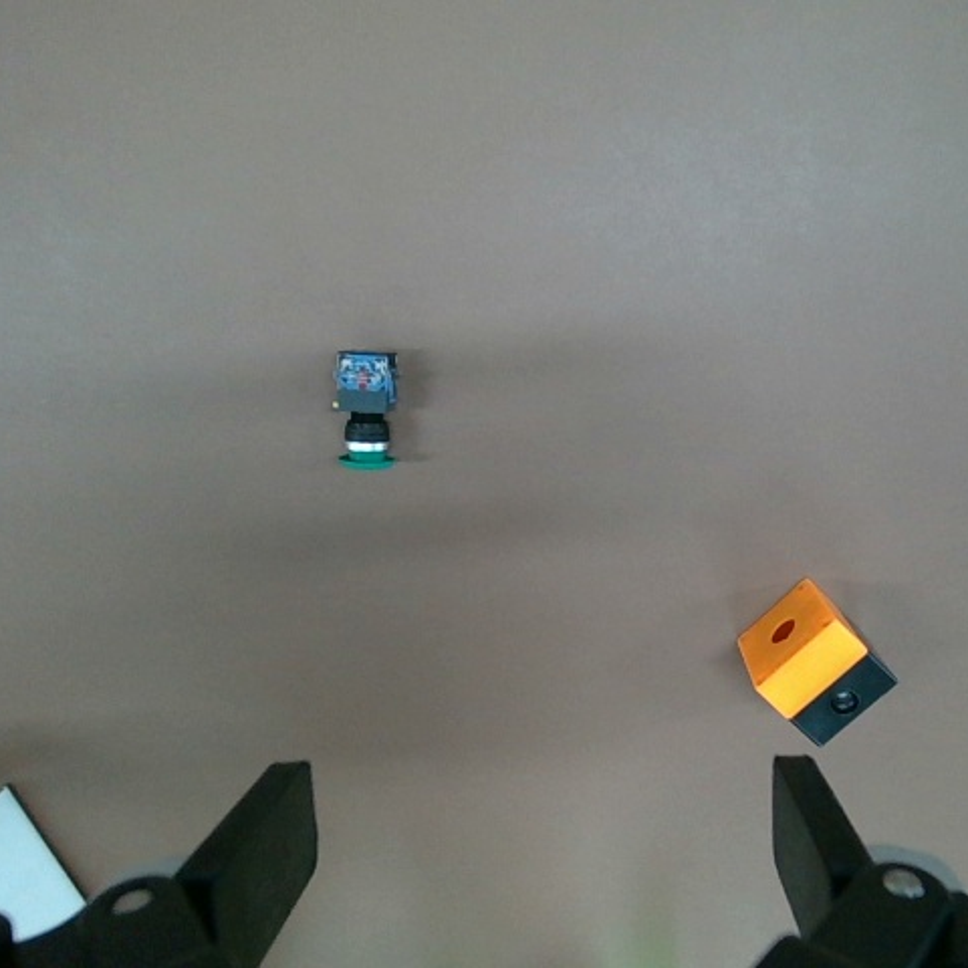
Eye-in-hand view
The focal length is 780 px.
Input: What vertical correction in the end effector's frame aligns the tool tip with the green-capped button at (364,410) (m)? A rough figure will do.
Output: 0.07 m up
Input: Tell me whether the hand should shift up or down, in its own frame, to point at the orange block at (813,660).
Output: down
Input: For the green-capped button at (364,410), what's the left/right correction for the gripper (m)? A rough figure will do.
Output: 0.14 m to the left
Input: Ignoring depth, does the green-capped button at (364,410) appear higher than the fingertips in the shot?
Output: yes
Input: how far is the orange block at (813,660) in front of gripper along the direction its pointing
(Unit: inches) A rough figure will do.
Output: ~13 in
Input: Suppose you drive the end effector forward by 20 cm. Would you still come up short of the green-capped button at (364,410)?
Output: yes
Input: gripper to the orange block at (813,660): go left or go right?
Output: right
